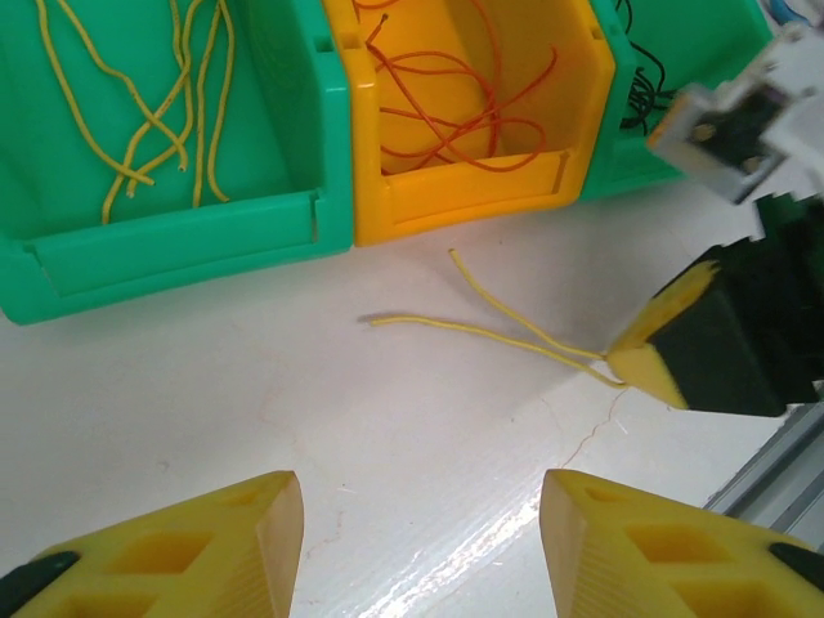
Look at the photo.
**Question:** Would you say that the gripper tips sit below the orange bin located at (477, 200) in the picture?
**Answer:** yes

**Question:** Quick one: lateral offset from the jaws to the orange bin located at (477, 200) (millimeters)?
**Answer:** 26 millimeters right

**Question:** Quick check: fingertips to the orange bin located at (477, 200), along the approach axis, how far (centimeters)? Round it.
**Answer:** 15 centimeters

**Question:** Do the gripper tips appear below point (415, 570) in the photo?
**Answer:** no

